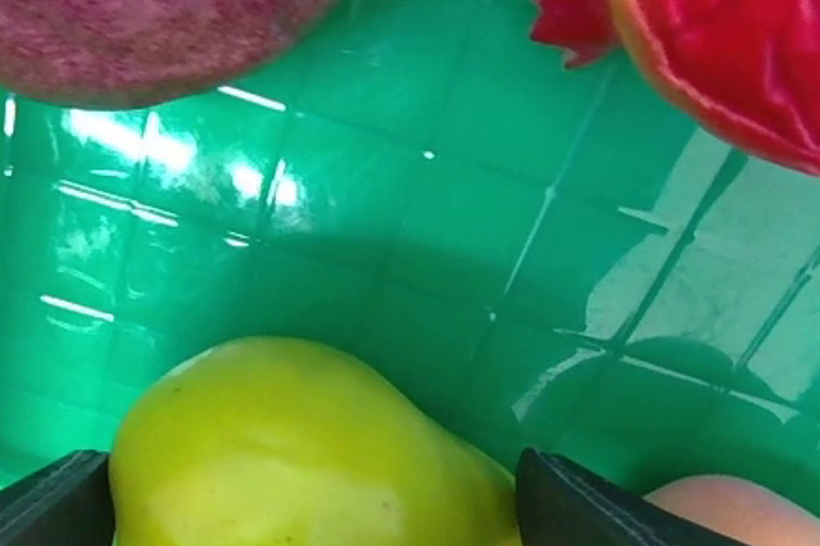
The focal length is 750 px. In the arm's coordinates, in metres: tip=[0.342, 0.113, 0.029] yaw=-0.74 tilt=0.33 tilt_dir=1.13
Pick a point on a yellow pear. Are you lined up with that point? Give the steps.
Yellow pear: pixel (314, 537)
Where the gripper would land: (302, 457)
Offset right in the picture ≈ 0.006 m
Offset up in the picture ≈ 0.012 m (measured parallel to the ground, though from here the point appears below the landing spot)
Picture right, in the arm's axes = (cos(yaw), sin(yaw)) = (cos(-0.74), sin(-0.74)) = (0.738, -0.674)
Picture up, in the arm's axes = (-sin(yaw), cos(yaw)) = (0.674, 0.738)
Move = offset right × picture right + offset up × picture up = 0.006 × (0.738, -0.674) + 0.012 × (0.674, 0.738) = (0.013, 0.005) m
Goal = tip + move = (0.342, 0.113) + (0.013, 0.005) = (0.355, 0.118) m
Distance to move = √(0.013² + 0.005²) = 0.014 m
Lined up (within 0.02 m)? 0.014 < 0.02, so yes
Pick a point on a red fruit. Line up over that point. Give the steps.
Red fruit: pixel (777, 25)
Where the gripper would land: (302, 457)
Offset right in the picture ≈ 0.050 m
Offset up in the picture ≈ 0.085 m
Picture right, in the arm's axes = (cos(yaw), sin(yaw)) = (cos(-0.74), sin(-0.74)) = (0.738, -0.674)
Picture up, in the arm's axes = (-sin(yaw), cos(yaw)) = (0.674, 0.738)
Move = offset right × picture right + offset up × picture up = 0.050 × (0.738, -0.674) + 0.085 × (0.674, 0.738) = (0.094, 0.029) m
Goal = tip + move = (0.342, 0.113) + (0.094, 0.029) = (0.436, 0.142) m
Distance to move = √(0.094² + 0.029²) = 0.098 m
Lined up before moving (within 0.02 m)? 0.098 ≥ 0.02, so no
